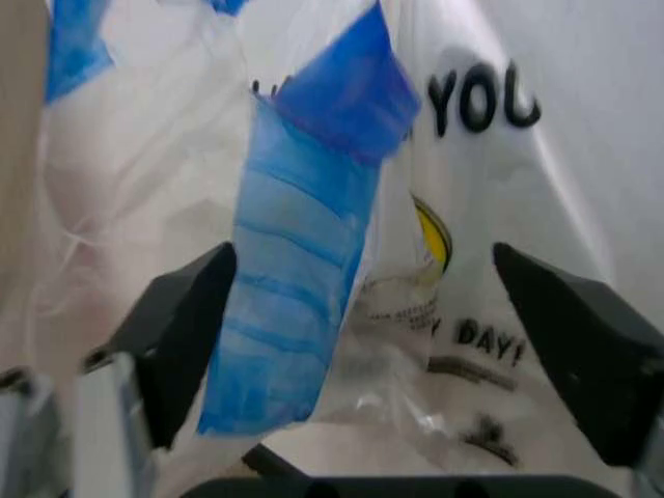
> Could you estimate how far the spot at x=632, y=203 is from the camera?
about 9.4 inches
> How distant is the spot at x=565, y=21 from the spot at x=503, y=67?
about 1.7 inches
> Compute the depth of the spot at x=596, y=191 in camera coordinates.
about 9.8 inches
> The spot at x=503, y=67 — depth?
about 10.2 inches
> Is the camera more than 20 inches away from the spot at x=660, y=118? Answer yes or no.
no
> Estimate the real-world distance between the spot at x=660, y=118 and the spot at x=560, y=89.
about 2.4 inches
